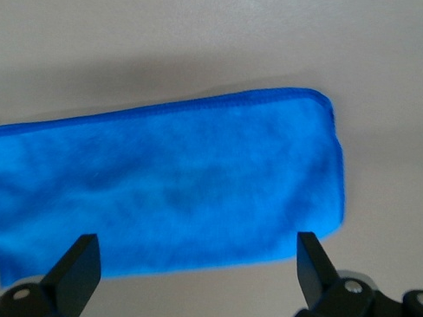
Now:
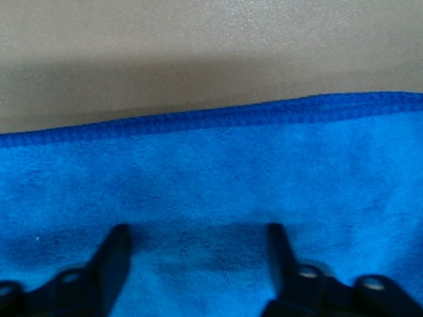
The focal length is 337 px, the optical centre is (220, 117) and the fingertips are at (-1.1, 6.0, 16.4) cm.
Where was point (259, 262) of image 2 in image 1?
[220, 185]
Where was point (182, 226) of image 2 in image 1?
[176, 166]
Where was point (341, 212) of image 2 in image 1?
[264, 155]
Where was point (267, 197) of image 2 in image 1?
[222, 147]
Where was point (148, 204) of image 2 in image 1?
[157, 154]
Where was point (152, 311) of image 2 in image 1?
[161, 214]
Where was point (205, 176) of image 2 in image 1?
[188, 137]
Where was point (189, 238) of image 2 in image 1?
[180, 172]
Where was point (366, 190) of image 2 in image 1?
[277, 142]
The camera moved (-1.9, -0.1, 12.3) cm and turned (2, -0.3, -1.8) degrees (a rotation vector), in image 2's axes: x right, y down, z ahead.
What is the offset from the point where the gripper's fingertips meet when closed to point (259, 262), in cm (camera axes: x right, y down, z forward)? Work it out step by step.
Match in image 1: (220, 185)
Lens distortion: small
Without the rotation = (220, 185) rotated by (-2, 0.3, 1.8) degrees = (219, 197)
Parallax in y = 197 − 262 = -65 px
Pixels from centre = 197 − 117 = 80 px
Depth = (focal length × move down − pixels from centre × move ahead) ÷ parallax = (337 × (-0.1) − 80 × 12.3) ÷ (-65) = (-33.7 − 984) ÷ (-65) = -1017.7 ÷ (-65) = 15.7 cm
Right of the camera = (x − centre x) × depth ÷ focal length = (259 − 220) × 15.7 ÷ 337 = 1.8 cm
Down from the camera = (y − centre y) × depth ÷ focal length = (262 − 117) × 15.7 ÷ 337 = 6.8 cm
From the fingertips = (right, down, depth) − fingertips = (1.8, 6.8, 15.7) − (-1.1, 6.0, 16.4) = (2.9, 0.8, -0.7) cm
If I closed now, would that point be between the fingertips? maybe
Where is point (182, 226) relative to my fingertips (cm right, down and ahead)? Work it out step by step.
Match in image 1: (176, 166)
Lens distortion: small
Without the rotation = (176, 166) rotated by (-2, 0.3, 1.8) degrees = (176, 177)
Parallax in y = 177 − 226 = -49 px
Pixels from centre = 177 − 117 = 60 px
Depth = (focal length × move down − pixels from centre × move ahead) ÷ parallax = (337 × (-0.1) − 60 × 12.3) ÷ (-49) = (-33.7 − 738) ÷ (-49) = -771.7 ÷ (-49) = 15.7 cm
Right of the camera = (x − centre x) × depth ÷ focal length = (182 − 220) × 15.7 ÷ 337 = -1.8 cm
Down from the camera = (y − centre y) × depth ÷ focal length = (226 − 117) × 15.7 ÷ 337 = 5.1 cm
From the fingertips = (right, down, depth) − fingertips = (-1.8, 5.1, 15.7) − (-1.1, 6.0, 16.4) = (-0.7, -0.9, -0.7) cm
If I closed now, would that point be between the fingertips? yes
